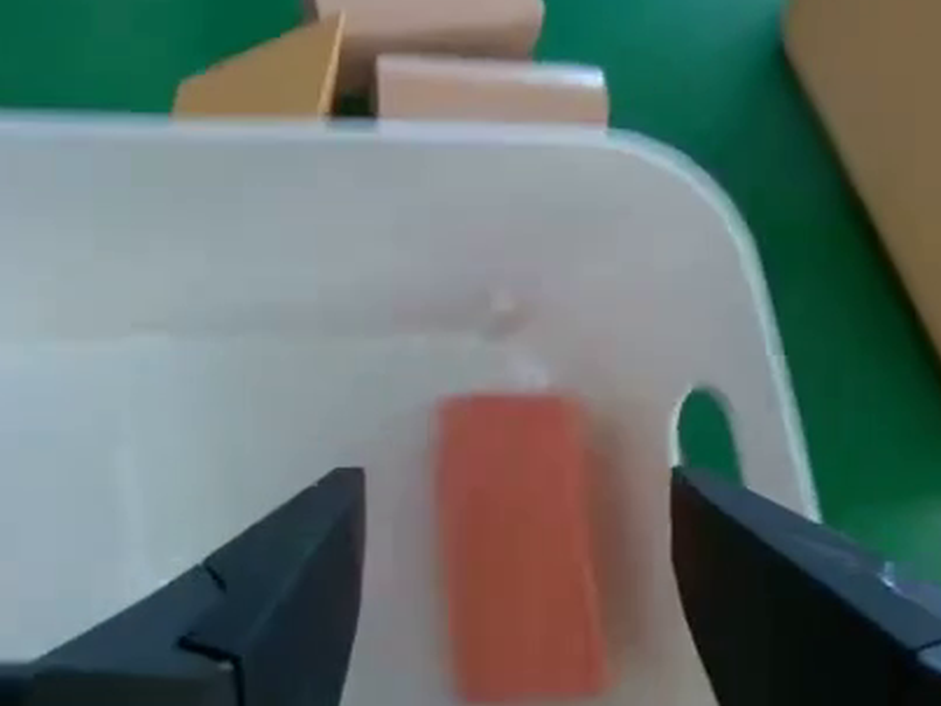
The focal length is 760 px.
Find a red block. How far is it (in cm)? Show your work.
Position in the image: (519, 545)
Edges: (507, 393), (529, 703)
Size in the image = sqrt((529 - 507)^2 + (703 - 393)^2) = 311 px
Physical size ≈ 6.2 cm
Depth = focal length * physical size / size in the image = 760 * 6.2 / 311 = 15.2 cm
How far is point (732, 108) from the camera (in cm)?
24.0
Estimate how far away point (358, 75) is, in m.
0.194
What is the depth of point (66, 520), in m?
0.163
